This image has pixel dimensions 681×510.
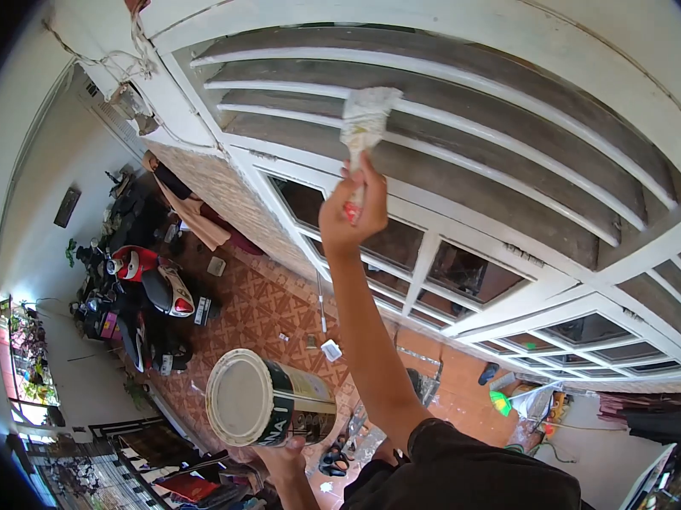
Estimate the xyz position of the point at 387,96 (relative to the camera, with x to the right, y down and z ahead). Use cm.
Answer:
(5.7, -20.3, 28.6)

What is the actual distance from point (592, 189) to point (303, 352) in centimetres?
236.2

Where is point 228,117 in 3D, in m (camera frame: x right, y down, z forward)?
(-0.281, -0.334, 0.535)

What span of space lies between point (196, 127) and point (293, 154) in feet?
1.278

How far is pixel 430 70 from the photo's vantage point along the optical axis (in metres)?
0.233

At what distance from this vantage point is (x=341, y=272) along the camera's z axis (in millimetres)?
354

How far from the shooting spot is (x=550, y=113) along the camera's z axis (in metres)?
0.176

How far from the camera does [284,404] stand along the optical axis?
0.728 ft

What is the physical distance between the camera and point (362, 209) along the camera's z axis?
0.303 meters

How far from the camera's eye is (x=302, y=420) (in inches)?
9.44

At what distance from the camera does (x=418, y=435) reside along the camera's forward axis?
25.5 cm

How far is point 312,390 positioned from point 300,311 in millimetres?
2185

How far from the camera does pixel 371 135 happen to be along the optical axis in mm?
298

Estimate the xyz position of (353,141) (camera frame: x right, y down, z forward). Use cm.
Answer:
(1.5, -14.3, 30.8)

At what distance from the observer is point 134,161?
2.507 m

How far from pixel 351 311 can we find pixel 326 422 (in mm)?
154
